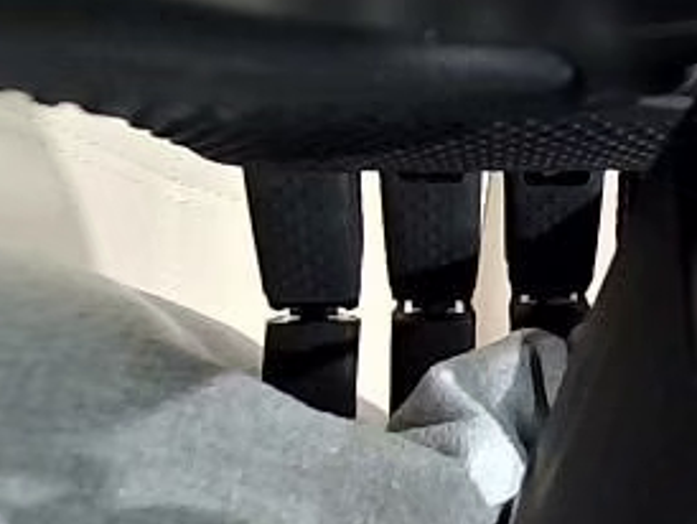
1. Guess how far pixel <553, 194> is from the lens. Report lengths in cm. Round it. Digits only.
12
2. Guess how far pixel <214, 108> is from the lens. Report lengths in cm. Round it. Digits only.
8
3. Guess how far pixel <614, 413> is from the lens. Report lengths in cm. Round it. Digits only.
8
4. Guess how far pixel <428, 293> is from the lens. Report lengths in cm. Round it. Digits only.
15
